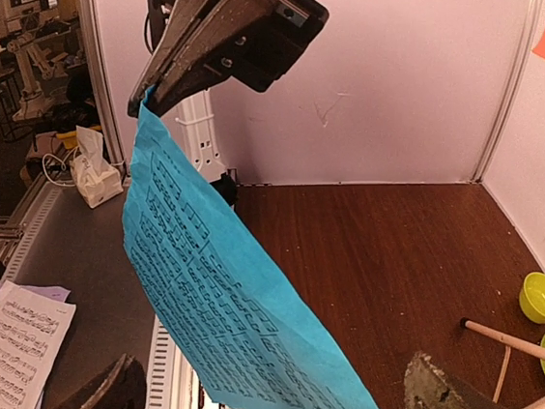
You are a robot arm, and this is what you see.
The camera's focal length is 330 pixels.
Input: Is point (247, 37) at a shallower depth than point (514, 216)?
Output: Yep.
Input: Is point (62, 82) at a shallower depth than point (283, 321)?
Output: Nope.
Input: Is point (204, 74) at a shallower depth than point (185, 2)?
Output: Nope.
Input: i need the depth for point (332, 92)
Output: 70.2 cm.
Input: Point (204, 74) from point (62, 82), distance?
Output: 114.0 cm.
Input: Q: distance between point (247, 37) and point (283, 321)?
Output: 14.5 cm.
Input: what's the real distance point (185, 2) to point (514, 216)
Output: 92.0 cm.
